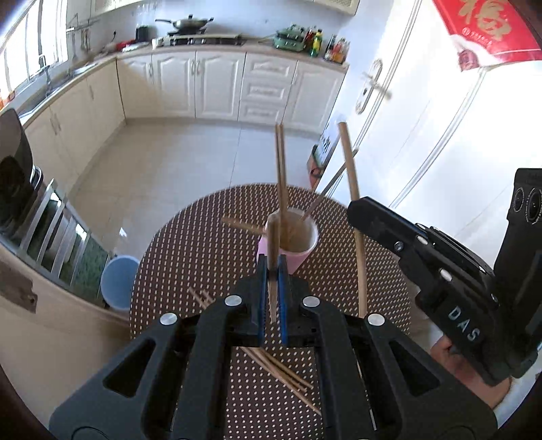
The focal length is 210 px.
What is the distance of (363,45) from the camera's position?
106.9 centimetres

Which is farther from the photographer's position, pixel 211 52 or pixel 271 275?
pixel 211 52

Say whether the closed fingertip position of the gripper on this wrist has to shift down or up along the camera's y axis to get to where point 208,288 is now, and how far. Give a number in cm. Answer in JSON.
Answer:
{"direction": "down", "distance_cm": 10.3}

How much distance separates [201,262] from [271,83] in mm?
1599

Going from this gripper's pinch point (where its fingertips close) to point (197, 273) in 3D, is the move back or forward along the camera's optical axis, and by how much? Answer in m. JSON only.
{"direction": "forward", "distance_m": 0.213}

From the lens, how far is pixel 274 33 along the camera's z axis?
1.49m

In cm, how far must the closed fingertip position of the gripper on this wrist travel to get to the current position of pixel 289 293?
4.6

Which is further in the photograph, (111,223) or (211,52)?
(211,52)

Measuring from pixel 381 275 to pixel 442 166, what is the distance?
32.2 cm

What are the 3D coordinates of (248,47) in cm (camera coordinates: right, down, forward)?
(-18.9, -125.0, 126.1)

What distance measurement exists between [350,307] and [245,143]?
159.4cm

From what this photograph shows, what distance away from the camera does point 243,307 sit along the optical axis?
0.08m

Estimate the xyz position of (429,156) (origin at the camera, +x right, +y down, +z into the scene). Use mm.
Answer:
(421, -141, 435)

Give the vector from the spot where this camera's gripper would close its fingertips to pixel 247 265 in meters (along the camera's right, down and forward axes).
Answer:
(-0.046, 0.069, 0.242)

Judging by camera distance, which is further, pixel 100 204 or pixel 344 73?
pixel 344 73

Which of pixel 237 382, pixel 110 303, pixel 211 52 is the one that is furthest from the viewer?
pixel 211 52

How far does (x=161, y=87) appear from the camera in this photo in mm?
1429

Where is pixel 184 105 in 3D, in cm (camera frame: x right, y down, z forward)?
(-80.0, -94.5, 161.4)

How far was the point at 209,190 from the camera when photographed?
1.35 meters

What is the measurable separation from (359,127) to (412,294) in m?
0.64

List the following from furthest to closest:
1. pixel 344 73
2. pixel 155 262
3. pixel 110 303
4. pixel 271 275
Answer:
pixel 344 73
pixel 110 303
pixel 155 262
pixel 271 275

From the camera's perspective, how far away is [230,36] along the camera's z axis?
1.24 metres

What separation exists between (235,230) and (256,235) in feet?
0.15

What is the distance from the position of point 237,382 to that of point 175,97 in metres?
1.99

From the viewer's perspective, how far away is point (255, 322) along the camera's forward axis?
0.237 feet

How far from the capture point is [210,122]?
1785mm

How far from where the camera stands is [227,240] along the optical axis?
39.4 cm
